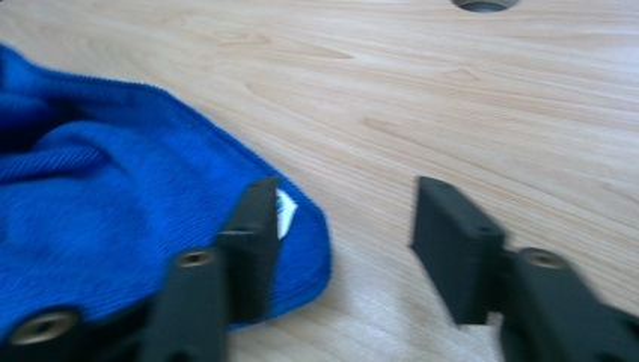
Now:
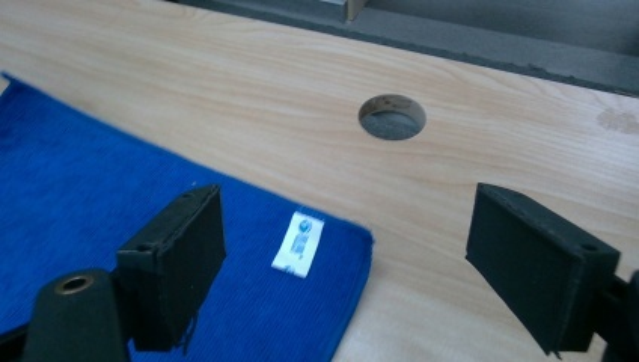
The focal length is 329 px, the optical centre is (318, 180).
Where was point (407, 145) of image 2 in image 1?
[505, 14]
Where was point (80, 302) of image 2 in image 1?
on the gripper
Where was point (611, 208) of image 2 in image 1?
out of view
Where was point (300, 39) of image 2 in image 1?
out of view
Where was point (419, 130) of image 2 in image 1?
[515, 4]
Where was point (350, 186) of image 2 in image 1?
[452, 46]
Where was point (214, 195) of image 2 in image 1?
on the gripper
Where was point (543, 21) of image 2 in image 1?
out of view
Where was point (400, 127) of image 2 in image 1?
[494, 4]
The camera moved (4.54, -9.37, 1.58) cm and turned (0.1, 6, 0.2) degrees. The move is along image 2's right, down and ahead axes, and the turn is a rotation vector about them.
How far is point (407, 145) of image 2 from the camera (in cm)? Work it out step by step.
Same point in image 1: (505, 14)
Lens distortion: small
Without the rotation = (505, 14) rotated by (-0.1, -6, -0.2) degrees = (461, 23)
Disparity in y = 23 − 145 = -122 px
Pixels from centre = 23 − 180 = -157 px
Depth = (focal length × move down − pixels from centre × move ahead) ÷ disparity = (329 × (-9.37) − (-157) × 1.58) ÷ (-122) = (-3082.73 − (-248.06)) ÷ (-122) = -2834.67 ÷ (-122) = 23.2 cm
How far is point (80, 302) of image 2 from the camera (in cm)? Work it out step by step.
Same point in image 1: it moves with the camera, so can't triangulate
Depth by eye ≈ 5.5 cm
